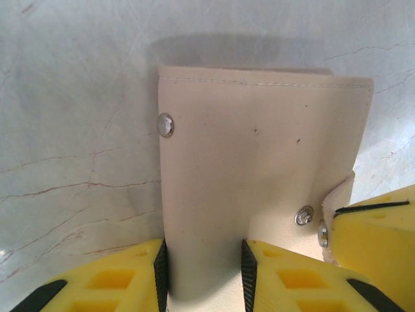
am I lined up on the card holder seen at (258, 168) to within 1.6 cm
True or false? False
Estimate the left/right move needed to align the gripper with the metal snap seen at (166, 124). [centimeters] 1.1 left
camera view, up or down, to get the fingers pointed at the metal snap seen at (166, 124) up
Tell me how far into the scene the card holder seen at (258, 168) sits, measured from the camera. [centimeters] 7.8
